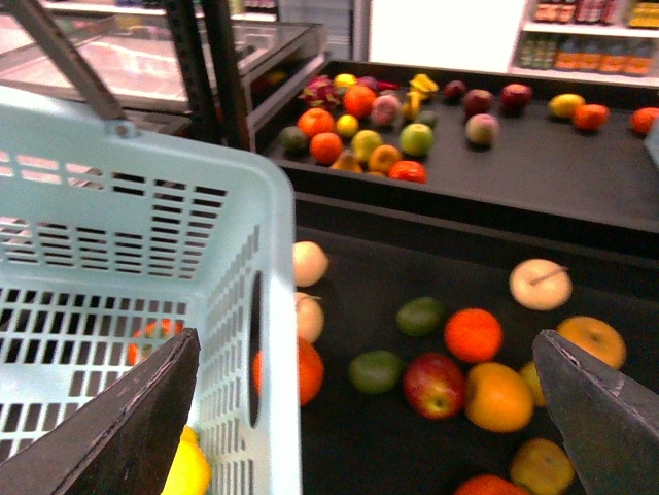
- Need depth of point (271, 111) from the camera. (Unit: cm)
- About 113 centimeters.
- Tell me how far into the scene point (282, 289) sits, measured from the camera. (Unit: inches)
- I'd say 11 inches.
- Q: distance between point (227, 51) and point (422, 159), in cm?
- I get 54 centimeters.
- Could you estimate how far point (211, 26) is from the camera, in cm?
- Approximately 72 centimeters.
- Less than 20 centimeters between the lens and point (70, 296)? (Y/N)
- N.
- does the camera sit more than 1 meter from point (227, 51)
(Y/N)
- N.
